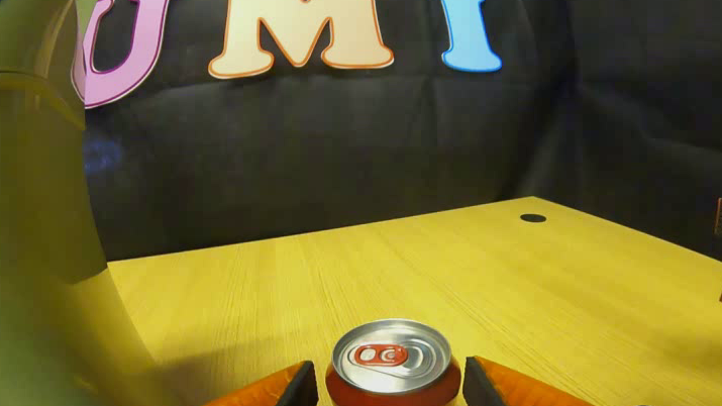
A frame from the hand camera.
Operator: What's the straight distance from the upright pop can at <394, 396> over to the surface at <650, 341>? (in millimeters)
Robot: approx 294 mm
Operator: Camera-to-upright pop can at <394, 396> range? (in millimeters)
Robot: 92 mm.
Operator: does the surface at <493, 373> sit further than 46 mm away from the lens
Robot: yes
